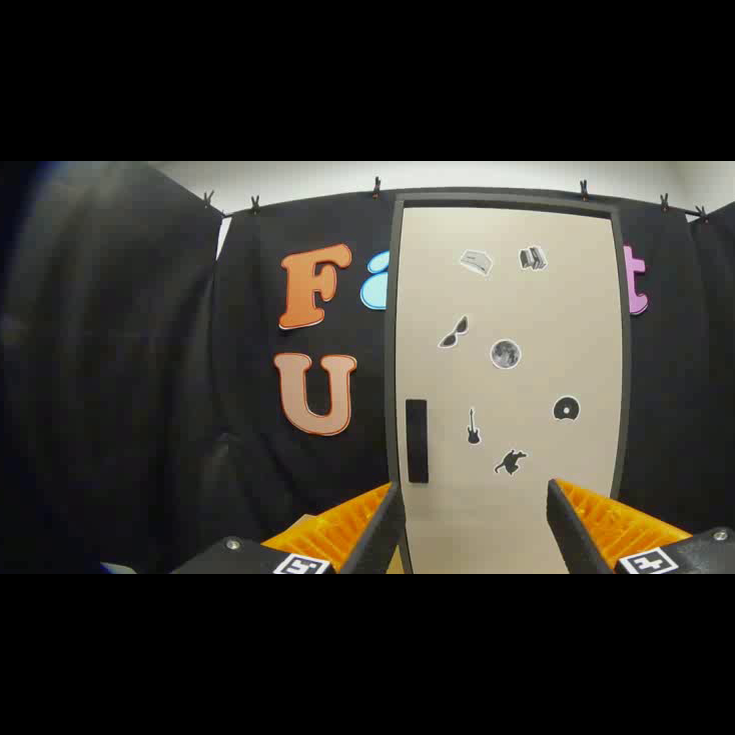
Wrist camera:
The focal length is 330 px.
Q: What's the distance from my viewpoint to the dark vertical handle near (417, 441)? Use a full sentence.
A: The depth at the dark vertical handle near (417, 441) is 48.7 cm.
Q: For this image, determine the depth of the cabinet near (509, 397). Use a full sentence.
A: From the lens, the cabinet near (509, 397) is about 46.2 cm away.
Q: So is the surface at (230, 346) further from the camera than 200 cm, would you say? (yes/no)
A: No
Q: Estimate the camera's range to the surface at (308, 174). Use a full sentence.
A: The surface at (308, 174) lies at roughly 118.6 cm from the camera.
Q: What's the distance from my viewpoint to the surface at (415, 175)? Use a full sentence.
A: In this image, the depth of the surface at (415, 175) is roughly 107.6 cm.
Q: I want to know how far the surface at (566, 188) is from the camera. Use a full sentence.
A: The camera is separated from the surface at (566, 188) by 92.9 cm.
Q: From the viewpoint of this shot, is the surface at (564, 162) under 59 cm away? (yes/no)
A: No
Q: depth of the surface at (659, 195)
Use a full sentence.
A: The camera sees the surface at (659, 195) at a depth of 80.2 cm.
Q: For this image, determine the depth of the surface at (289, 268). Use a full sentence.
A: The estimated depth of the surface at (289, 268) from the camera is 110.8 cm.
